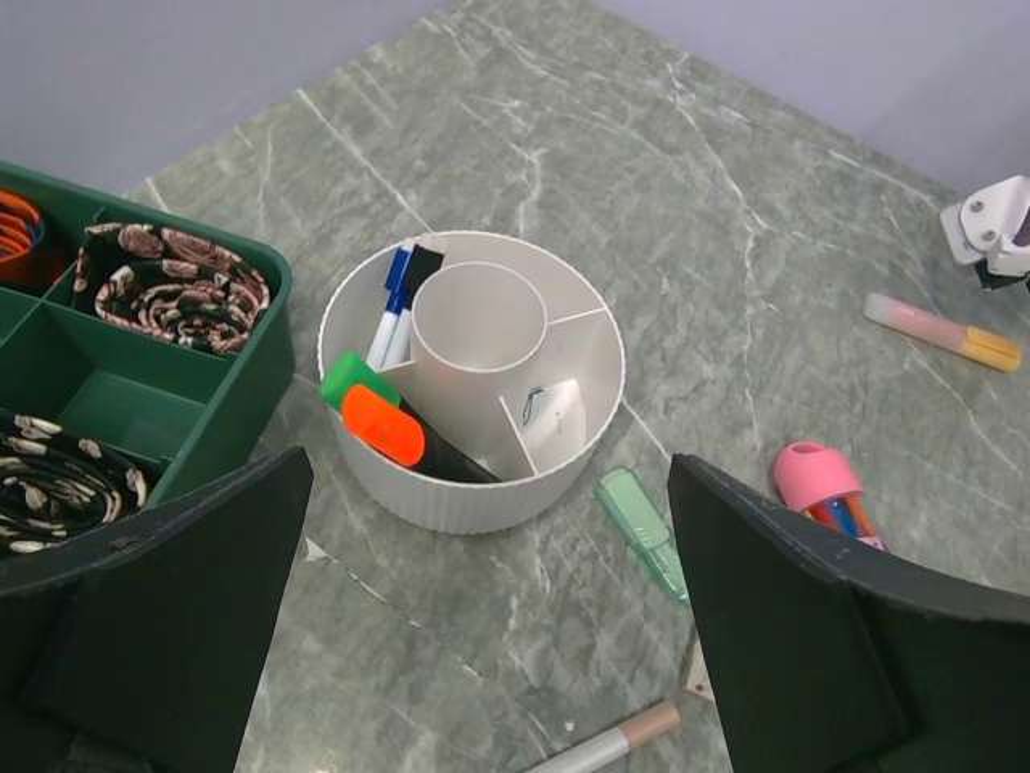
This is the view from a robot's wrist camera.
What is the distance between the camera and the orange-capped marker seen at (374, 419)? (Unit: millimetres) About 251 mm from the camera.
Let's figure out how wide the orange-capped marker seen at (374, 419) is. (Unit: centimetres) It measures about 1.8 cm.
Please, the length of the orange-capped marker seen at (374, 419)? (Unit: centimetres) It's about 3.9 cm long.
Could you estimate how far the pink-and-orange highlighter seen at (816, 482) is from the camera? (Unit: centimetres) About 35.8 cm.
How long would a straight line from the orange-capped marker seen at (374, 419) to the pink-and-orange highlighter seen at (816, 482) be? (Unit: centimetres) roughly 25.5 cm
